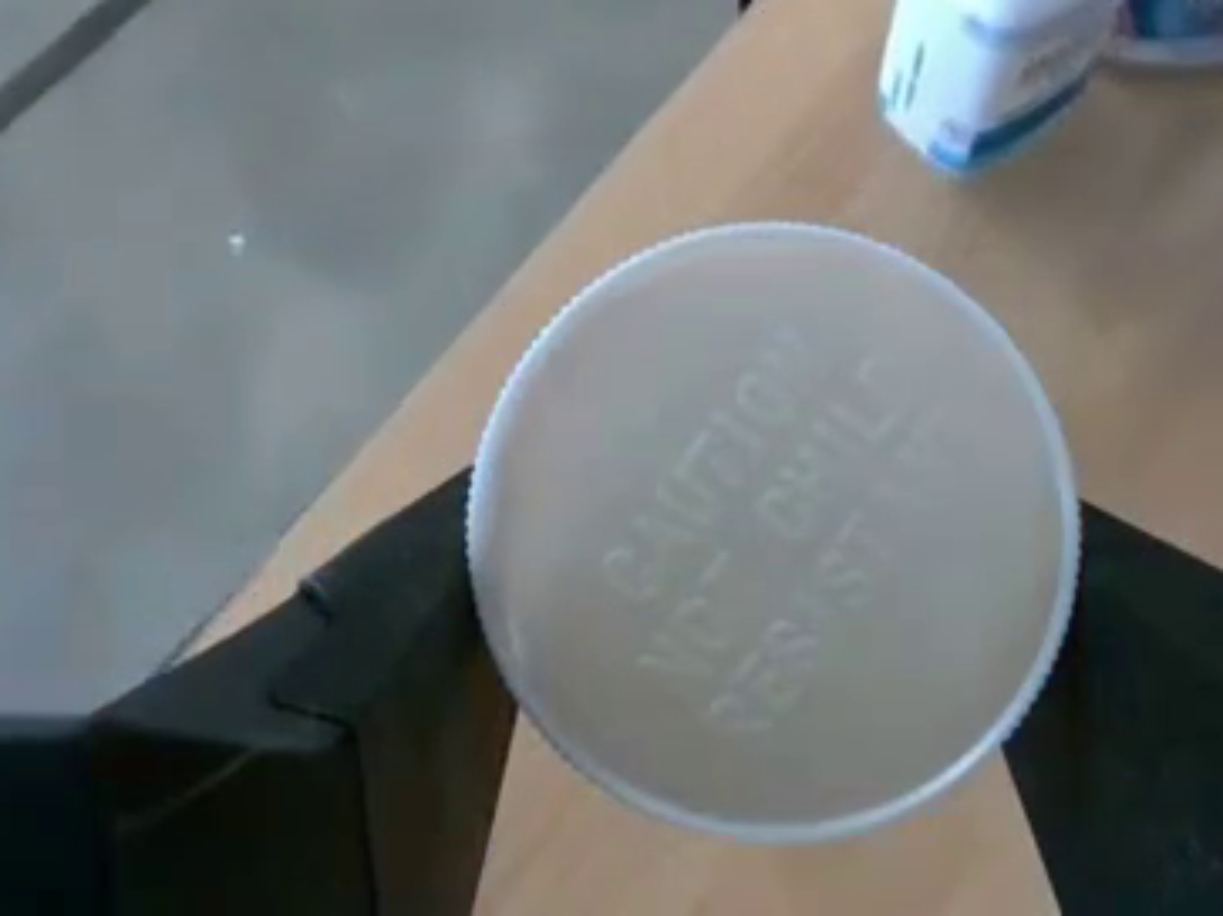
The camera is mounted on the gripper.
I'm curious how wide the white cap located at (773, 493) is. Use a full sentence.

The width of the white cap located at (773, 493) is 4.4 cm.

How far from the camera would you say the white cap located at (773, 493) is? Use a full sentence.

The image puts the white cap located at (773, 493) at a depth of 7.9 cm.

